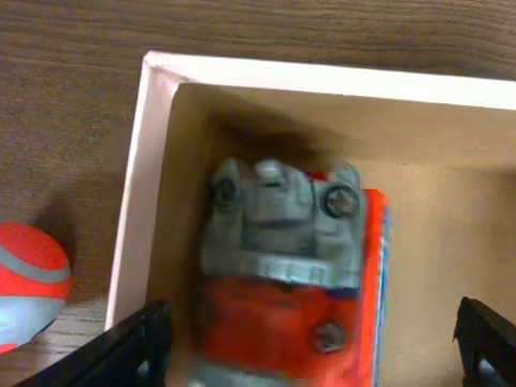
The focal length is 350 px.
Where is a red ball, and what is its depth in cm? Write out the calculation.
Position in the image: (9, 285)
Opposite edges: (17, 223), (17, 346)
Size in the image = 346 - 223 = 123 px
Real size ~ 5.4 cm
Distance = focal length * real size / size in the image = 350 * 5.4 / 123 = 15.4 cm
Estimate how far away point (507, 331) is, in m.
0.072
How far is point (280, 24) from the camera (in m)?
0.196
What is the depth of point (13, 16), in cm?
20.5
